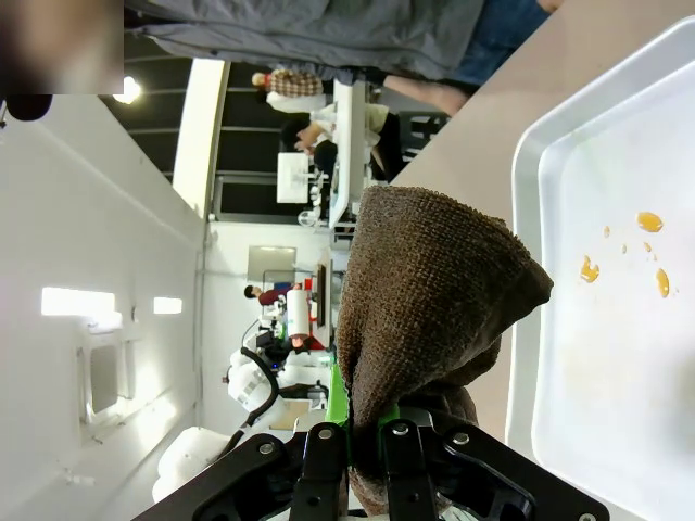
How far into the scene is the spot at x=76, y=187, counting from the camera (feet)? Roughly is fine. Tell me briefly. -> I'd say 7 feet.
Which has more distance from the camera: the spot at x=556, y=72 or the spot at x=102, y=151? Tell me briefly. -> The spot at x=102, y=151, I'd say.
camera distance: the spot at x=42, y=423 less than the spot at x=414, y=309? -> no
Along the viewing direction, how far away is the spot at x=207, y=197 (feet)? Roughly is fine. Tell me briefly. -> Estimated at 18 feet.
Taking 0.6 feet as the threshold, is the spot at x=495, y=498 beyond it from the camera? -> no
